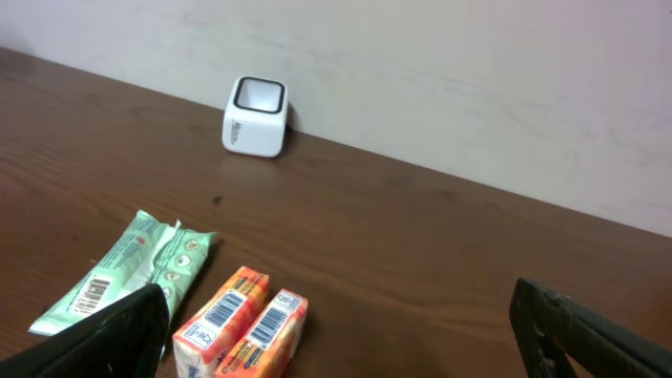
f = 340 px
Q1. Planning a pinch grasp: is the white scanner narrower than the 20 cm finger gap?
1) No
2) Yes
A1. 2

Q2. Quick check: how far is the green packet at (120,270) from the white scanner at (255,116)?
1) 14.3 cm
2) 29.1 cm
A2. 2

Q3. What distance is the green packet from the camera at?
1) 12.2 cm
2) 53.7 cm
3) 5.8 cm
4) 25.6 cm
A3. 4

